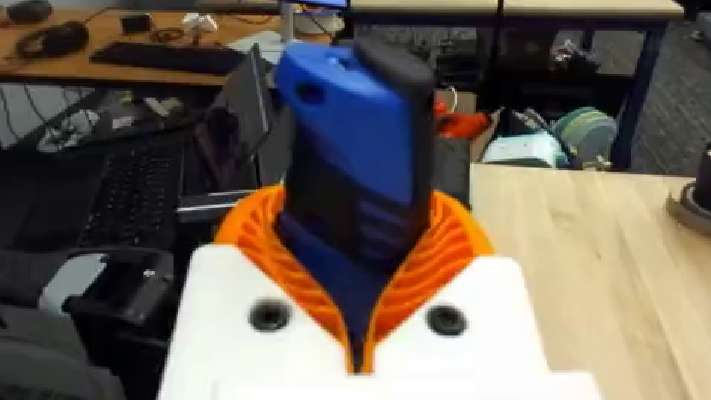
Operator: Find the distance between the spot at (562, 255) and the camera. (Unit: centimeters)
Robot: 72.3 cm from the camera.
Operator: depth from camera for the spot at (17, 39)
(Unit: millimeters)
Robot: Roughly 1728 mm.
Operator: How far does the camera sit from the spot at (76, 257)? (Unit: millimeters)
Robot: Estimated at 410 mm.
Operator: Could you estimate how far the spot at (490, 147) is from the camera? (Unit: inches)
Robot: It's 40.6 in away.
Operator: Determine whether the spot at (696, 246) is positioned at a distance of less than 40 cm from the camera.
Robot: no
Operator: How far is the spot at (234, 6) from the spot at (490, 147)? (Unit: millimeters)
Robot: They're about 1386 mm apart.
